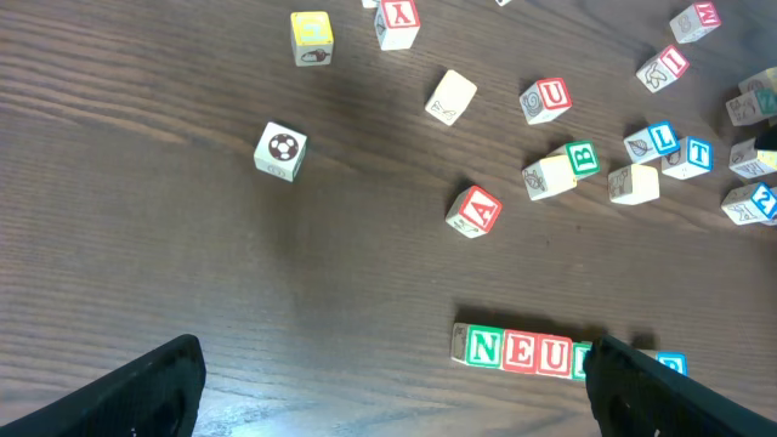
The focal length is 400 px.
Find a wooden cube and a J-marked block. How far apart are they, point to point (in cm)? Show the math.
Wooden cube: pixel (311, 28), depth ~ 31.5 cm
J-marked block: pixel (279, 153), depth ~ 28.8 cm
Offset in the image plane ~ 10.7 cm
Depth offset = 31.5 - 28.8 = 2.7 cm
Total distance = sqrt(offset in the image plane**2 + depth offset**2) = sqrt(10.7**2 + 2.7**2) = 11.0 cm
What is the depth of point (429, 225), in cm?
33.7
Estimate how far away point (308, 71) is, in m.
0.341
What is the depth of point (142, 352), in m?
0.269
